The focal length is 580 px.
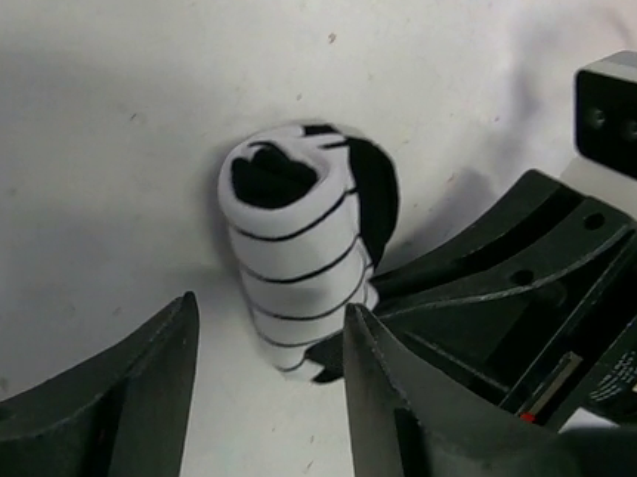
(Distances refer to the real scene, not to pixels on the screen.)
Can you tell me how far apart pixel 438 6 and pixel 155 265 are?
14.8cm

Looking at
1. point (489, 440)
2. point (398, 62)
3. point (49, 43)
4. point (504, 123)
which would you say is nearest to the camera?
point (489, 440)

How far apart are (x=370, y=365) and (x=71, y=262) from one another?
89 mm

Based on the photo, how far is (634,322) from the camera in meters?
0.212

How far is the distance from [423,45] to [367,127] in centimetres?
4.2

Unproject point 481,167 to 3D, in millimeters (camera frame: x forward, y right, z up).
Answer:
(287, 79, 35)

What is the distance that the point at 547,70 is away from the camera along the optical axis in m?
0.307

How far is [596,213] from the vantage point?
0.704ft

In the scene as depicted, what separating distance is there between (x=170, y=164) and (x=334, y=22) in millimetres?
75

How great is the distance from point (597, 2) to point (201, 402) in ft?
0.980

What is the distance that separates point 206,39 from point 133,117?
3.0 cm

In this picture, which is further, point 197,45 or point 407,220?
point 407,220

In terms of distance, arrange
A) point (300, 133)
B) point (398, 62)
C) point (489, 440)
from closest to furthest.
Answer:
point (489, 440) < point (300, 133) < point (398, 62)

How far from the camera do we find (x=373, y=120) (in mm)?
219

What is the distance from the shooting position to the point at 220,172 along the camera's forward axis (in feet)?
0.570

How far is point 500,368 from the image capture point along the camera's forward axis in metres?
0.224

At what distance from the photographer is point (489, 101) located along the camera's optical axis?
27.5cm

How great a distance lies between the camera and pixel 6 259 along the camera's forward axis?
0.450ft

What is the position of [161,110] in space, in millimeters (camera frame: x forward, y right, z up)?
(156, -43, 35)

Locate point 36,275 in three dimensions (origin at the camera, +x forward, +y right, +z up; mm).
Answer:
(144, -72, -9)

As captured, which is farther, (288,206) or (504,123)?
(504,123)

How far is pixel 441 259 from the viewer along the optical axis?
0.229m
